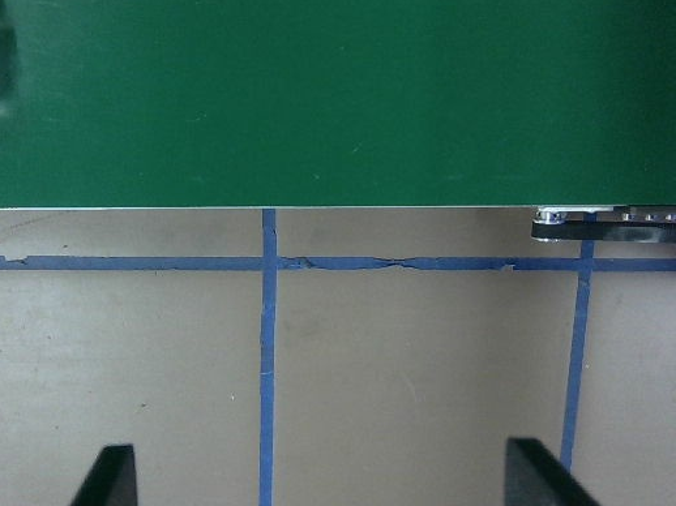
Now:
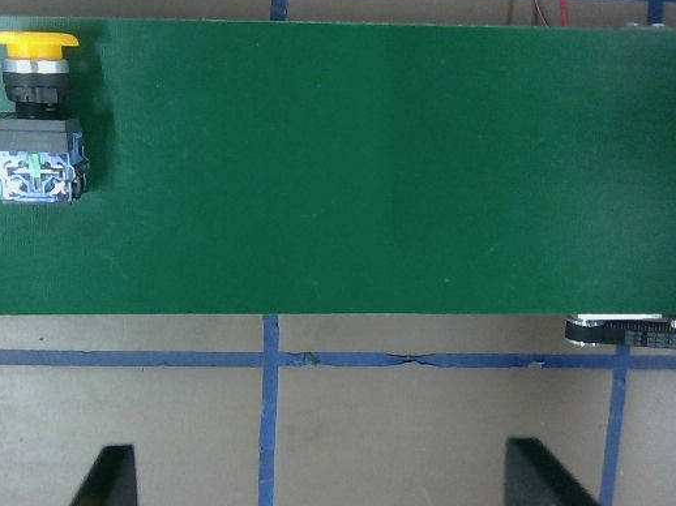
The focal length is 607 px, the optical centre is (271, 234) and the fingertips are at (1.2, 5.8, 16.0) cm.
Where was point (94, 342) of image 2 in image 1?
[112, 248]
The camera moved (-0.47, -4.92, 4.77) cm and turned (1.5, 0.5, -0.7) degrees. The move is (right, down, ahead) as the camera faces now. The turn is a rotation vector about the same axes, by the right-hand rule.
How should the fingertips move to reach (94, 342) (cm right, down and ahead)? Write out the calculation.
Same point in image 1: (112, 248)
Lens distortion: small
Without the rotation = (112, 248) rotated by (-1.5, -0.5, 0.7) degrees = (106, 262)
Disparity in y = 262 - 342 = -80 px
Pixels from centre = 262 - 234 = 28 px
Depth = (focal length · move down - pixels from centre · move ahead) / disparity = (607 · (-4.92) - 28 · 4.77) / (-80) = (-2986.44 - 133.56) / (-80) = -3120 / (-80) = 39.0 cm
Right of the camera = (x - centre x) · depth / focal length = (94 - 271) · 39.0 / 607 = -11.4 cm
Down from the camera = (y - centre y) · depth / focal length = (342 - 234) · 39.0 / 607 = 6.9 cm
Offset = (right, down, depth) - fingertips = (-11.4, 6.9, 39.0) - (1.2, 5.8, 16.0) = (-12.6, 1.1, 23.0) cm
Between the fingers? no
